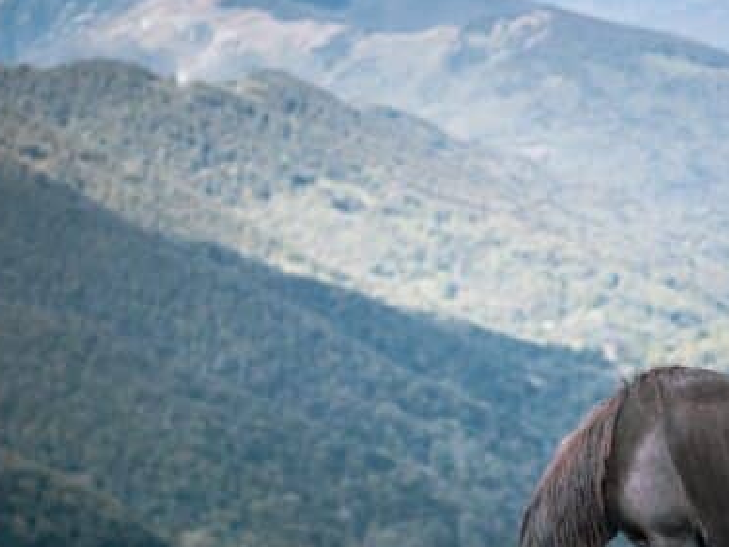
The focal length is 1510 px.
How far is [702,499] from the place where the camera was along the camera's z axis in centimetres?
1479

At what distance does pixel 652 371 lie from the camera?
50.4 feet

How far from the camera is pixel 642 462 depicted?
15136mm

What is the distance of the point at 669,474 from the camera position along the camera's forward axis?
15.0m

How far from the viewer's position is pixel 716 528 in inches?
582

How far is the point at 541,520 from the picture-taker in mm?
15751

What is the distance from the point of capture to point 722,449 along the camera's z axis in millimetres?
14677

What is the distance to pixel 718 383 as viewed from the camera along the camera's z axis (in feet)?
49.6

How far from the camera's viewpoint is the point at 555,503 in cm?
1569
